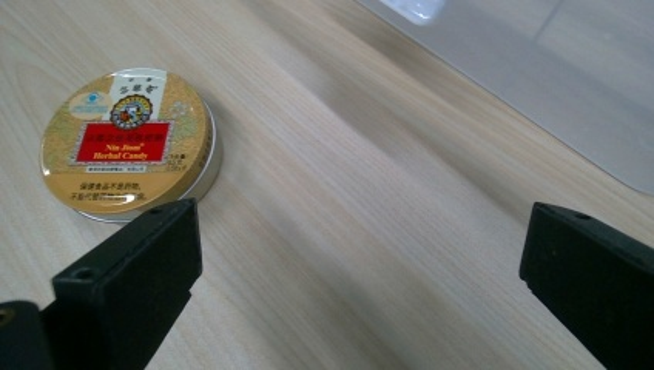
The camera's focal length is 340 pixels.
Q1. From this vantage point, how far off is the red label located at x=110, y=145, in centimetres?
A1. 13.8 cm.

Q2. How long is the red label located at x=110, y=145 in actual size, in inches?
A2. 1.4 in.

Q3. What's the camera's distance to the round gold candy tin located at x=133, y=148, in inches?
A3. 5.4 in.

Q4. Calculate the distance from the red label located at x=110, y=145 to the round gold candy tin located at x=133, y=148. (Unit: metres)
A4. 0.010 m.

